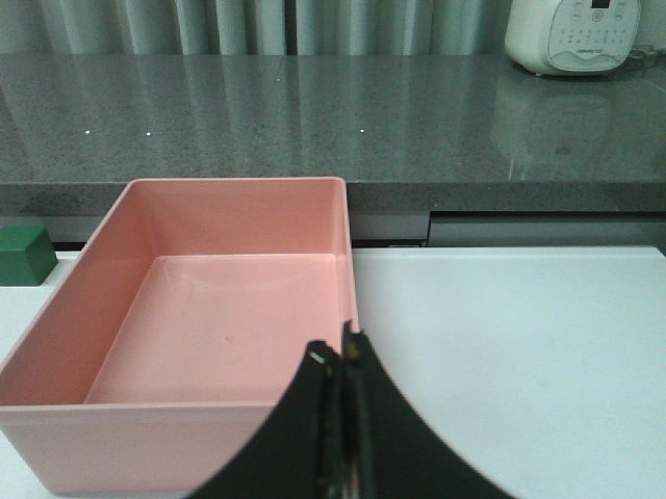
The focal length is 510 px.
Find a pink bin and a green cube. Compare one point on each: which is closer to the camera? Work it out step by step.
Pink bin: at (162, 350), depth ≈ 48.6 cm
Green cube: at (28, 260), depth ≈ 55.8 cm
Depths: 48.6 < 55.8
Closer to the camera: pink bin
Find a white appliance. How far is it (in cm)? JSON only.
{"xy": [556, 36], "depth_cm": 87.5}
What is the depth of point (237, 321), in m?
0.522
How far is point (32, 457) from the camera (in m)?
0.343
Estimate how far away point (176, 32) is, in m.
1.138
